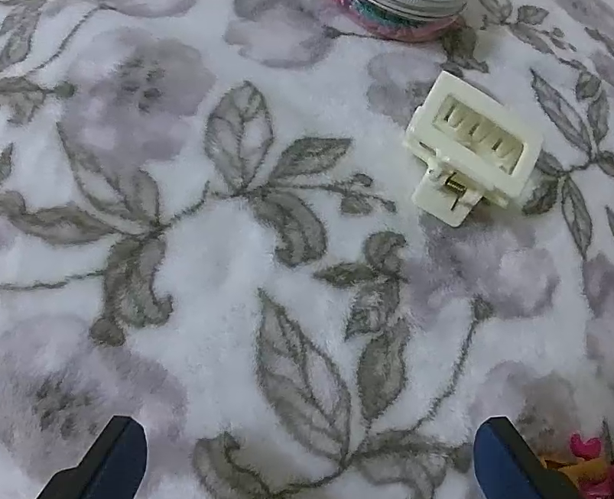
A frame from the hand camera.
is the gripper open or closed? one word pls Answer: Open
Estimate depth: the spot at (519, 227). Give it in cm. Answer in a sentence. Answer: Along the camera's viewing axis, the spot at (519, 227) is 18.8 centimeters out.
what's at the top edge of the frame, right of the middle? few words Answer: part of a round container with a silvery rim
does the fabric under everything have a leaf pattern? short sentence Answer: Yes, it's printed with grey leaves.
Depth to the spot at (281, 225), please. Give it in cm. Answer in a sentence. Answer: Relative to the camera, the spot at (281, 225) sits at a depth of 16.8 centimeters.
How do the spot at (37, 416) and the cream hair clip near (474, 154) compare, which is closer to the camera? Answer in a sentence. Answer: Between the spot at (37, 416) and the cream hair clip near (474, 154), the lens is nearest to the spot at (37, 416).
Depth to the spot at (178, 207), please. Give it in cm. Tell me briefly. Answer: The depth of the spot at (178, 207) is 16.4 centimeters.
